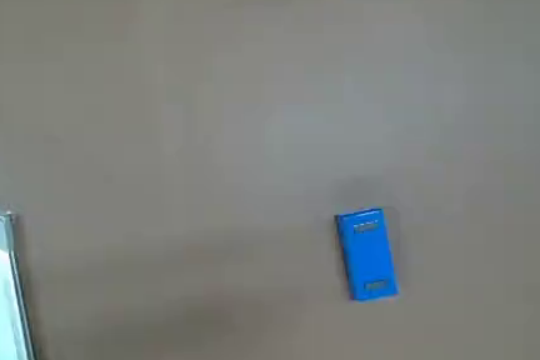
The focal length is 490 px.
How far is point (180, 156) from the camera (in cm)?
61.0
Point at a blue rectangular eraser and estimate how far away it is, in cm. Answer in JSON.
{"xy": [361, 229], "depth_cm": 58.5}
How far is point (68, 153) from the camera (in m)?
0.608
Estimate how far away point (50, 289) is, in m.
0.618
